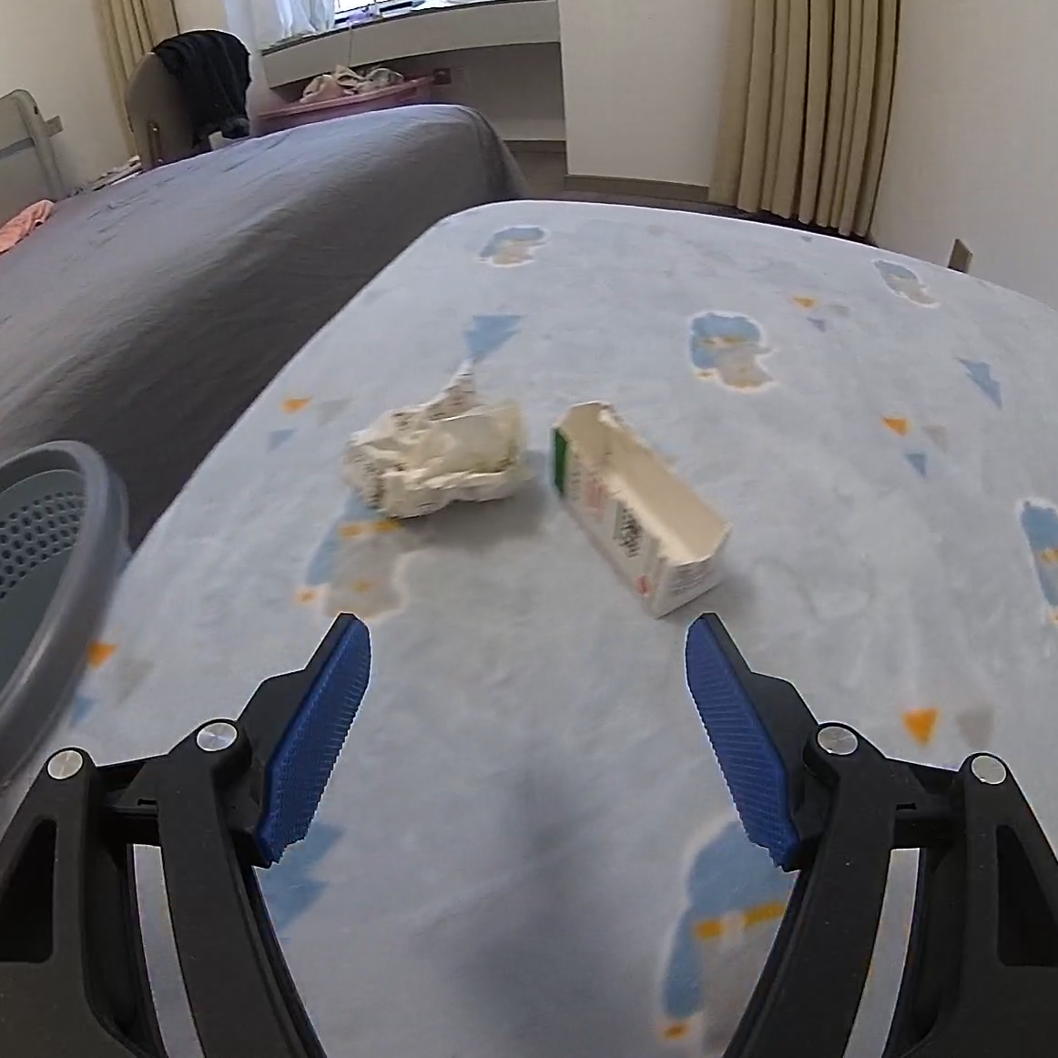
Input: Which way must the grey basket located at <96, 531> move to be centred horizontally in the photo, right or left?
Output: right
Input: Judging by the photo, is the crumpled paper located at <432, 458> more to the left or more to the right than the grey basket located at <96, 531>?
Output: right
Input: Is a finger opening of 60 millimetres too small for the crumpled paper located at <432, 458>?
Output: nope
